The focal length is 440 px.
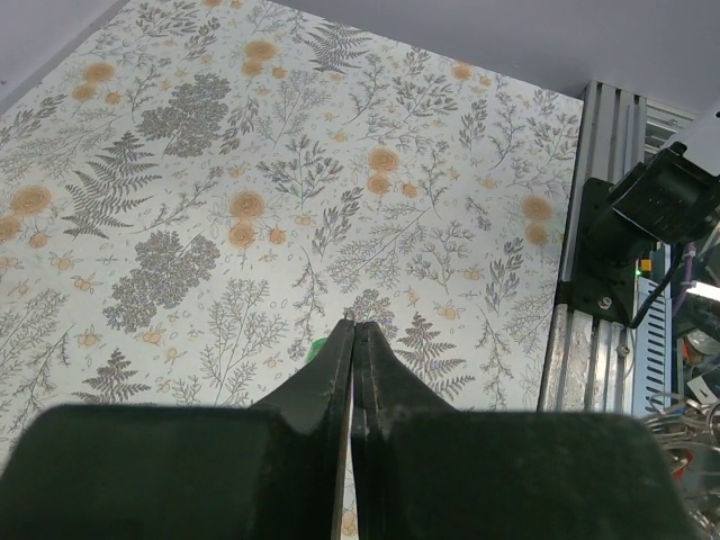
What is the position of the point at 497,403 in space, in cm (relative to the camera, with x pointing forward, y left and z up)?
(43.0, -13.3, -12.6)

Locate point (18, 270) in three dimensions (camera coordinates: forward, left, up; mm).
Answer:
(443, 354, 5)

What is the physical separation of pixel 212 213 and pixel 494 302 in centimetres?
33.3

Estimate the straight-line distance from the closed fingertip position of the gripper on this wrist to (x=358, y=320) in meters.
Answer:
0.308

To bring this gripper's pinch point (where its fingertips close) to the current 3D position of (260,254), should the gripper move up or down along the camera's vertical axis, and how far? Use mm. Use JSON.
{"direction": "up", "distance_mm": 42}

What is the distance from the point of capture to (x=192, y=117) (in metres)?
0.563

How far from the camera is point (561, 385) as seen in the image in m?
0.446

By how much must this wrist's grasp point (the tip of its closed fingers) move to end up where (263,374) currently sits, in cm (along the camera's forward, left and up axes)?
(27.1, 9.1, -7.6)

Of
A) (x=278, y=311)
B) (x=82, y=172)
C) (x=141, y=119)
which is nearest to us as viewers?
(x=278, y=311)

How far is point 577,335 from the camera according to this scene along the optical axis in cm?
47.4

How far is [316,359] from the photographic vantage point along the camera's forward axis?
0.345ft

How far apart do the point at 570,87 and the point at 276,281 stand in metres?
0.579

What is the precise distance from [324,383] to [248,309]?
376 millimetres

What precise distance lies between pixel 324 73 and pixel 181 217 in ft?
0.995

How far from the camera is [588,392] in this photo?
44.6 centimetres

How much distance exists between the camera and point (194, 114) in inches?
22.27

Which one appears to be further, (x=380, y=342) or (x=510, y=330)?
(x=510, y=330)

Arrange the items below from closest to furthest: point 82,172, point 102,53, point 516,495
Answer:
point 516,495 < point 82,172 < point 102,53

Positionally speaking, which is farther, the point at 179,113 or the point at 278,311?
the point at 179,113

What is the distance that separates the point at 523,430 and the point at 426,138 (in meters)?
0.593

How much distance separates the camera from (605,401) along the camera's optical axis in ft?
1.446

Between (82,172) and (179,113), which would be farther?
(179,113)

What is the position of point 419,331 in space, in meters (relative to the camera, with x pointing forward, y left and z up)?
(0.458, -0.059, -0.058)

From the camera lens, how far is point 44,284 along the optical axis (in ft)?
1.440

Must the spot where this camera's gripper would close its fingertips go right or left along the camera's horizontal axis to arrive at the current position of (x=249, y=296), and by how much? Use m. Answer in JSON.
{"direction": "left", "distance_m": 0.115}

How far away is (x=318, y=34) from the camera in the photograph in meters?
0.670

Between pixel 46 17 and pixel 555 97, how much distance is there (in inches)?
28.62
